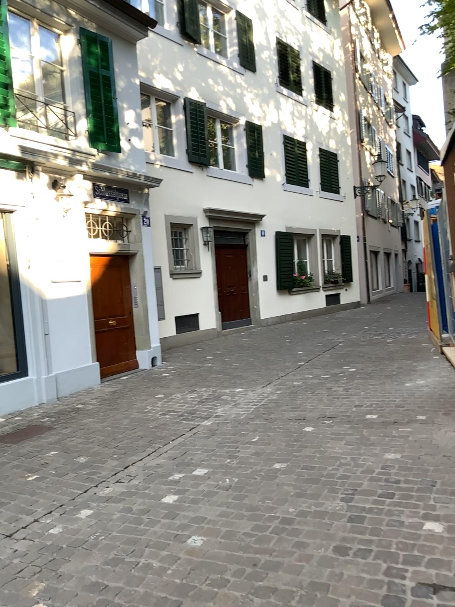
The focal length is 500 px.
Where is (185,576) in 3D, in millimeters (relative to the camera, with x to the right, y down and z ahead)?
(-191, 1282, 2320)

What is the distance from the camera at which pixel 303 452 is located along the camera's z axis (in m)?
3.76

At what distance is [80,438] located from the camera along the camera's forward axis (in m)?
4.70

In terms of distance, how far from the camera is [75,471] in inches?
152

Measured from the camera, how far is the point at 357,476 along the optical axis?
127 inches

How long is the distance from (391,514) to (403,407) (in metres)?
2.06

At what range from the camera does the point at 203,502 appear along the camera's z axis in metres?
3.09

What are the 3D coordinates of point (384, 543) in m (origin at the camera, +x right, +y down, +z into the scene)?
(0.75, 1.18, 2.42)

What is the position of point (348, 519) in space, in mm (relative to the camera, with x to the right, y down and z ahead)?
(649, 1183, 2688)

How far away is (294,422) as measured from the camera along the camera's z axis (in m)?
4.55

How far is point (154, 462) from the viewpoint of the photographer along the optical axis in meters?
3.90

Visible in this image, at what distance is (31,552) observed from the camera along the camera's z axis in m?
2.69

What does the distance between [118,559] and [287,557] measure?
84 centimetres

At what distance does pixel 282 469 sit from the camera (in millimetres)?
3482
